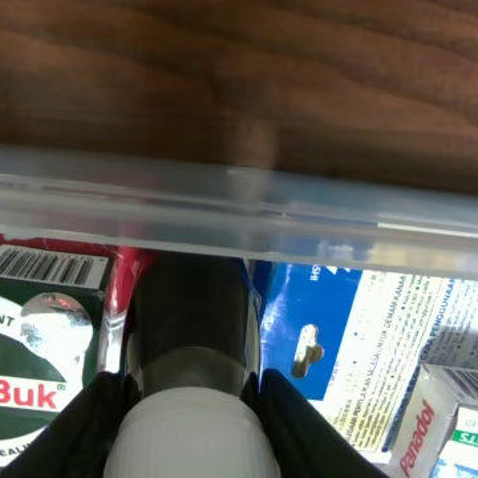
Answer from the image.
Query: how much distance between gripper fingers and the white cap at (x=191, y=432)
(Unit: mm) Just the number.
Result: 30
